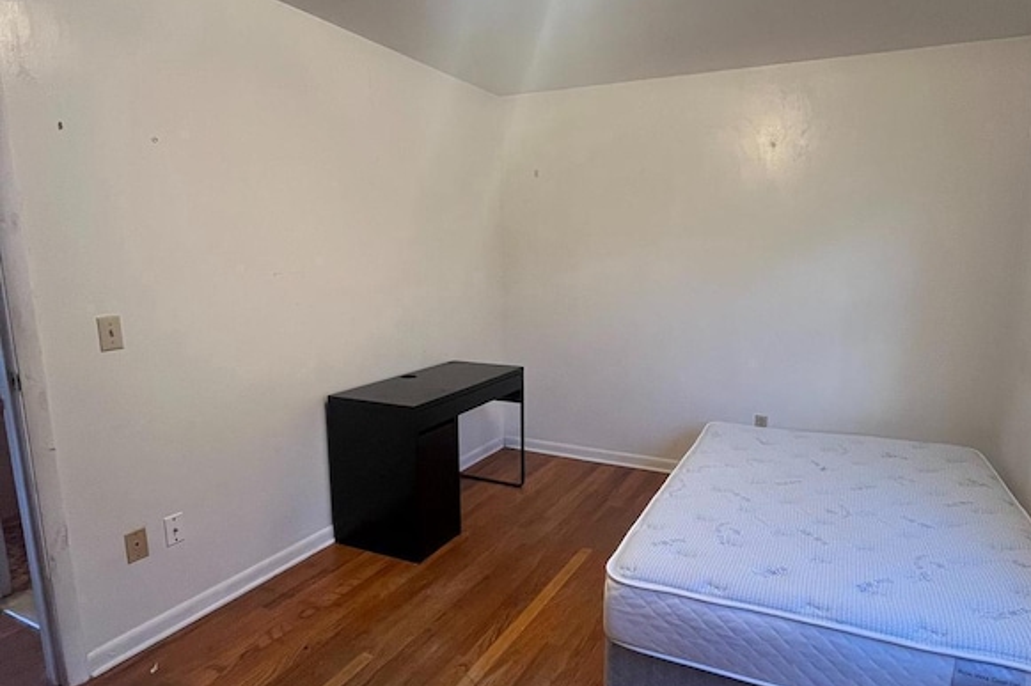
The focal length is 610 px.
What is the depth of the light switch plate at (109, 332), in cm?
188.9
